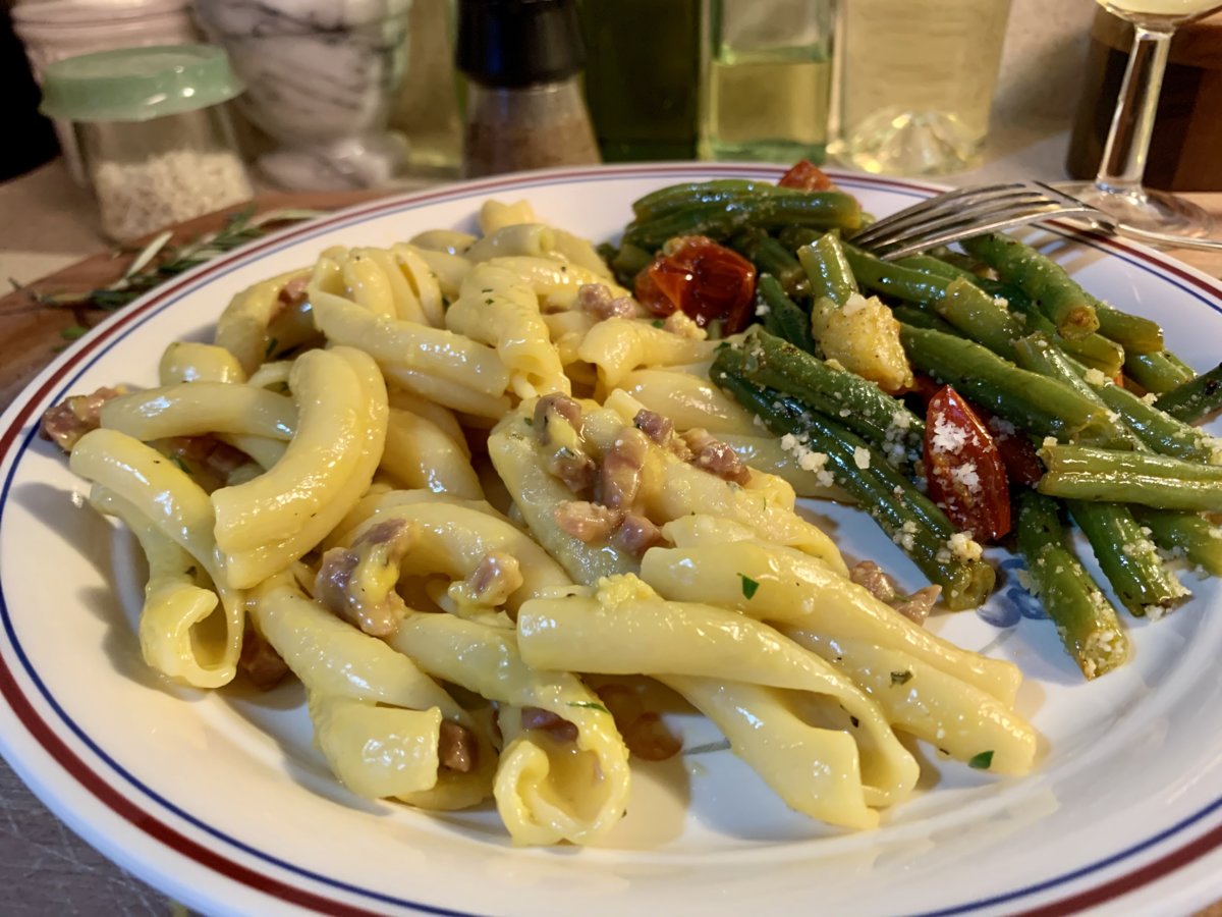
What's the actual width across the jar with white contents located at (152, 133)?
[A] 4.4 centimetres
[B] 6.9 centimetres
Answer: [B] 6.9 centimetres
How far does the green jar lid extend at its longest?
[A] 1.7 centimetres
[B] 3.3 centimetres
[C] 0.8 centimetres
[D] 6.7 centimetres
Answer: [D] 6.7 centimetres
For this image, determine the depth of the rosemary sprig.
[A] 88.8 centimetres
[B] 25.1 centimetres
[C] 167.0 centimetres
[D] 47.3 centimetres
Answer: [D] 47.3 centimetres
